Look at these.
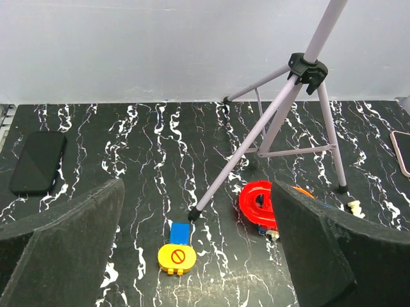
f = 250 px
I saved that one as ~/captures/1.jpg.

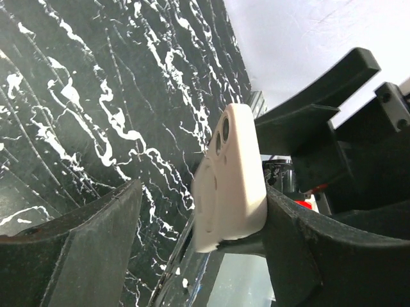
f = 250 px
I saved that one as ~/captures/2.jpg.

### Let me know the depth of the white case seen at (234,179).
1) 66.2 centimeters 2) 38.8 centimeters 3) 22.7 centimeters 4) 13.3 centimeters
4) 13.3 centimeters

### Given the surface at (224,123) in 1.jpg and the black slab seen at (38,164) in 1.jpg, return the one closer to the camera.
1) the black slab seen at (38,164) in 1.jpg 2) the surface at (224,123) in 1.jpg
1) the black slab seen at (38,164) in 1.jpg

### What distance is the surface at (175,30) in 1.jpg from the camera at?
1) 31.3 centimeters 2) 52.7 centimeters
2) 52.7 centimeters

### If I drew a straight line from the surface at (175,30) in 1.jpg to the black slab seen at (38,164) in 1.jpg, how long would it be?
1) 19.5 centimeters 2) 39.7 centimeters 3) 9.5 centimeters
2) 39.7 centimeters

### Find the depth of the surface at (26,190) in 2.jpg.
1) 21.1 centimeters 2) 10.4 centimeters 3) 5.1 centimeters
1) 21.1 centimeters

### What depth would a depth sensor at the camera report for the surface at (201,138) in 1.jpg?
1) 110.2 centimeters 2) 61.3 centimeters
2) 61.3 centimeters

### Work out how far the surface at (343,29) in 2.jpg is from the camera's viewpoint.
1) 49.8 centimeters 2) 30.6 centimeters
1) 49.8 centimeters

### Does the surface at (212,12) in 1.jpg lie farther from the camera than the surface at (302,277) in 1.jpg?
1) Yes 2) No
1) Yes

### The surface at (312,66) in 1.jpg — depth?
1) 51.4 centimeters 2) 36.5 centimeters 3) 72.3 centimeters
2) 36.5 centimeters

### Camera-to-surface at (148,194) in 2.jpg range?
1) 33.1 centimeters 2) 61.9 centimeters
1) 33.1 centimeters

